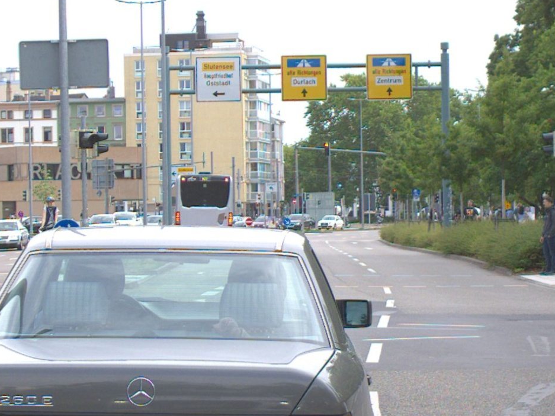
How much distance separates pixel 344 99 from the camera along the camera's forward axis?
254 ft

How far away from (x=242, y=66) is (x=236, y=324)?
230 feet

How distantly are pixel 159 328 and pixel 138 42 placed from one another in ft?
102

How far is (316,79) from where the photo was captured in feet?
255

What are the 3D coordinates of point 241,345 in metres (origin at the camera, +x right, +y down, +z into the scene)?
(-0.13, 0.49, 7.29)

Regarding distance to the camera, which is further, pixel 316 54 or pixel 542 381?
pixel 316 54

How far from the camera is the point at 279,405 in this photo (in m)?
6.77

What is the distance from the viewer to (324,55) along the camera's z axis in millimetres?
77599

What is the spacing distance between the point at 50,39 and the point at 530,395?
2432cm

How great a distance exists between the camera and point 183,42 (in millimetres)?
72316

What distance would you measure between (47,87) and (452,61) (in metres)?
40.2

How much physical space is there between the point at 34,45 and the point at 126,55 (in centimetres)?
180

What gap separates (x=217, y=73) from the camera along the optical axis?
254ft

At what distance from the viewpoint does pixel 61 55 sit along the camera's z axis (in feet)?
130

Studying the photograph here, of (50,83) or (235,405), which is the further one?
(50,83)

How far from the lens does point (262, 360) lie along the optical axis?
7.51m

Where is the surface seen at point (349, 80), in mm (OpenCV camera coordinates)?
(2745, -4824, 77534)

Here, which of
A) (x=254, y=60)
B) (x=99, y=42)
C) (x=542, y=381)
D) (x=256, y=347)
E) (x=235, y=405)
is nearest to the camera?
(x=235, y=405)

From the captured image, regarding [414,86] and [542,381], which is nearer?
[542,381]

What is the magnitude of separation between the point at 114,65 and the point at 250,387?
33.2 m

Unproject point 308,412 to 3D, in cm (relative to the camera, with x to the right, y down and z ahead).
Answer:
(10, 68, 678)

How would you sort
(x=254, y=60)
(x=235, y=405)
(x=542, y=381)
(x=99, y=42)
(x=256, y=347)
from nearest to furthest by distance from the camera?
(x=235, y=405) → (x=256, y=347) → (x=542, y=381) → (x=99, y=42) → (x=254, y=60)

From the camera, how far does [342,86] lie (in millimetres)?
77686
